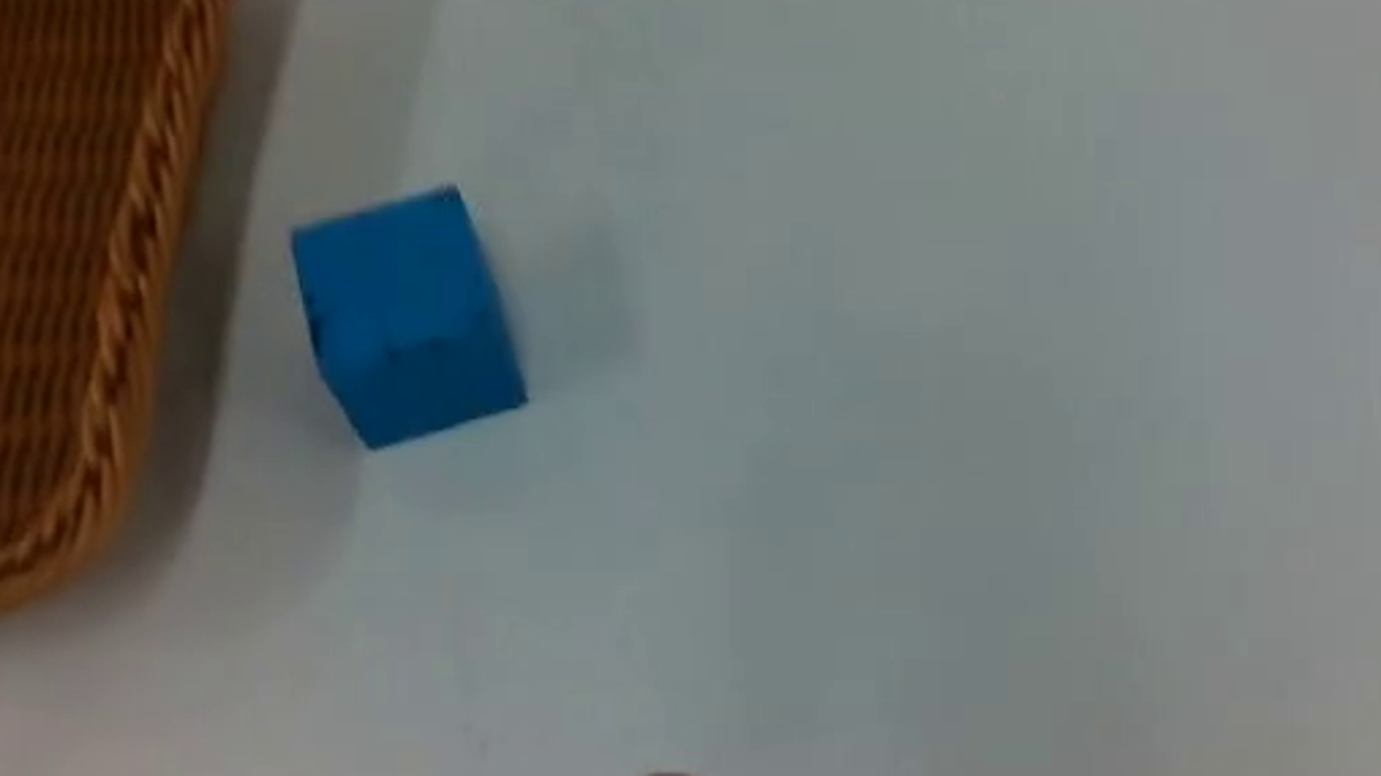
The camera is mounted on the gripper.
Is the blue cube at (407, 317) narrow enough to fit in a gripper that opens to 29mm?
No.
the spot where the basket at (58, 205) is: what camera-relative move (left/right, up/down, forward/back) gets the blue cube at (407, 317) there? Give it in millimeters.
125 to the left, then 40 up, then 72 forward
